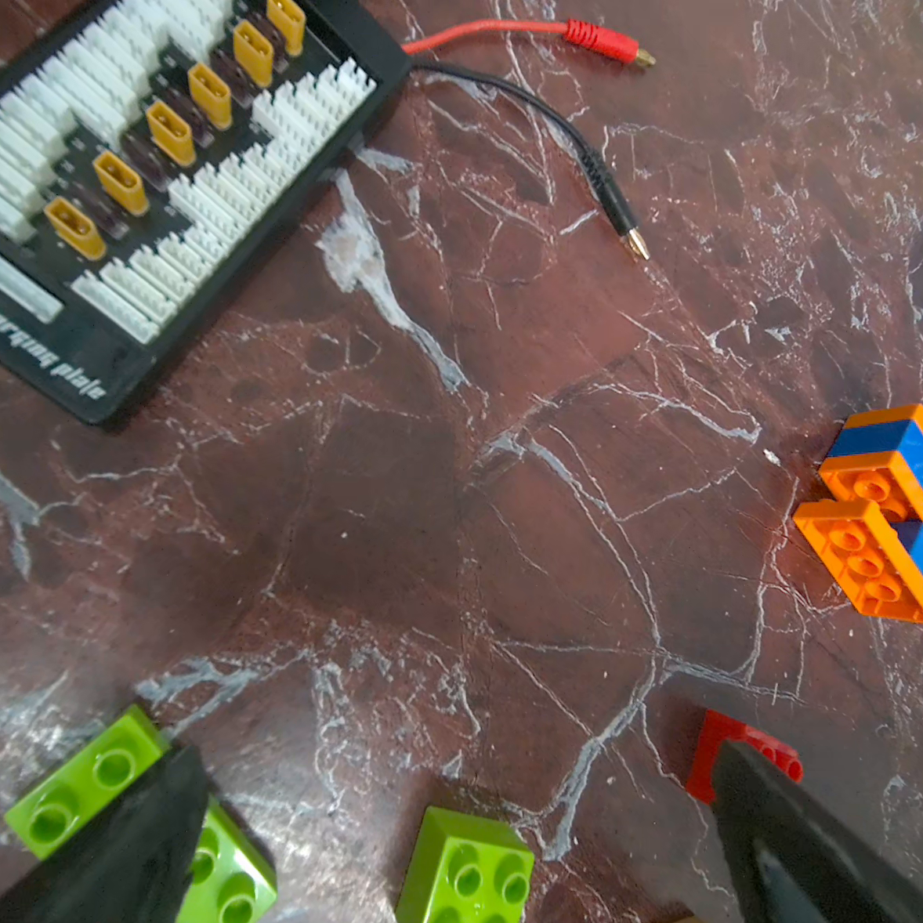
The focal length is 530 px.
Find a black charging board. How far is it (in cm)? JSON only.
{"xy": [74, 357], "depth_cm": 12.8}
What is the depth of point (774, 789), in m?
0.08
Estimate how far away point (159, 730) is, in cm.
14.4
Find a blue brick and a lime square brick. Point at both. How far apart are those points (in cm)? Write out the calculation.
Blue brick: at (899, 436), depth: about 23.5 cm
Lime square brick: at (466, 889), depth: about 15.2 cm
Offset in the image plane: about 23.4 cm
Depth offset = 23.5 - 15.2 = 8.3 cm
Total distance = sqrt(offset in the image plane^2 + depth offset^2) = sqrt(23.4^2 + 8.3^2) = 24.8 cm
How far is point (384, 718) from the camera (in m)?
0.17
